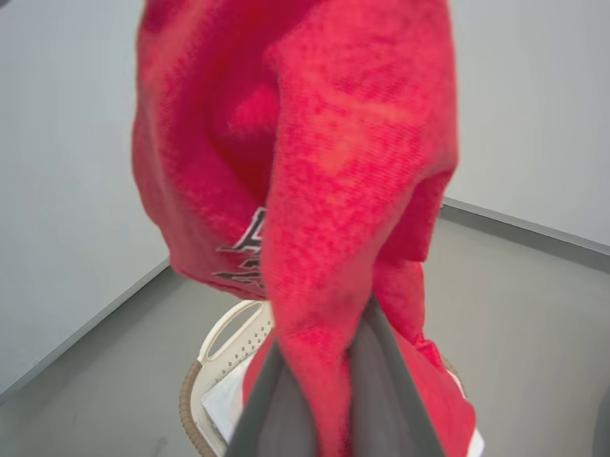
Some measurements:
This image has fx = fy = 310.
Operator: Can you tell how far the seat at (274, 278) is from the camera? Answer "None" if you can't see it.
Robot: None
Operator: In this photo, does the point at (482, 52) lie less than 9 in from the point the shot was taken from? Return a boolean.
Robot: False
